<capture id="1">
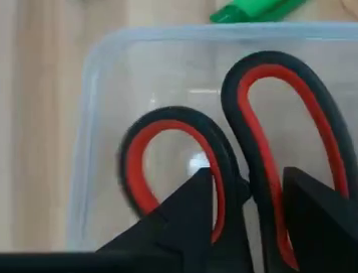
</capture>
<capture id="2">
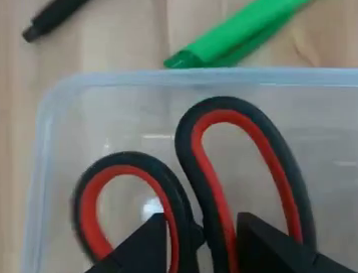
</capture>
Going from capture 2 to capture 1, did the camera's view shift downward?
Yes
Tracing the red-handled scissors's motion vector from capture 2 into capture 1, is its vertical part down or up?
Up
